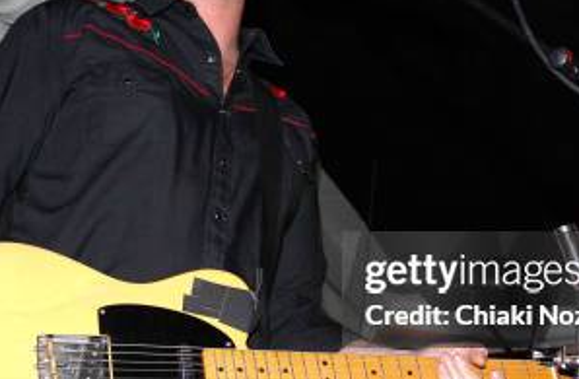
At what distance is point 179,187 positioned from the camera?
2456mm

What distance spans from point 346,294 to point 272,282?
721cm

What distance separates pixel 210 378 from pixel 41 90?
70cm

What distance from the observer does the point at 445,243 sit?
10591 mm

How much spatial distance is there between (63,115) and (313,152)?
72cm

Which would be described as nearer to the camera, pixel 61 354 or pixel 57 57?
pixel 61 354

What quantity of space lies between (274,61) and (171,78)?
0.45 metres

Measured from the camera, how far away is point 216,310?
2.39m

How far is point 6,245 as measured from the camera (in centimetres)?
221

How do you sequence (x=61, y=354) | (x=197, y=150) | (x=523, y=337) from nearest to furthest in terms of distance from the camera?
(x=61, y=354)
(x=197, y=150)
(x=523, y=337)

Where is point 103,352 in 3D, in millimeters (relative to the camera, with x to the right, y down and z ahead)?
(-331, 291, 2196)

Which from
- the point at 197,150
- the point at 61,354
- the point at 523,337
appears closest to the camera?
the point at 61,354

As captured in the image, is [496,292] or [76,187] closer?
[76,187]

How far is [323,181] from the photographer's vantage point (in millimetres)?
9859

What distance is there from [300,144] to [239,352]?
699 millimetres

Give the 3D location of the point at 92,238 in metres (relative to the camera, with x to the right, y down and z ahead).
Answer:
(-0.38, 0.09, 2.36)

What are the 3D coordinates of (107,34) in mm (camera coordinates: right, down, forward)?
(-388, -332, 2619)

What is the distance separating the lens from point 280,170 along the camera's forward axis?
2.81 meters

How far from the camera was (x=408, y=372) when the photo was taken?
264cm

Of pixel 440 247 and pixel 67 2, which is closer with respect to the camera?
pixel 67 2

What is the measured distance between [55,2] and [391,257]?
8.34 meters

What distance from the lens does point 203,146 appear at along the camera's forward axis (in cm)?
258

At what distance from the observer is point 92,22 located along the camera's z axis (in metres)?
2.64
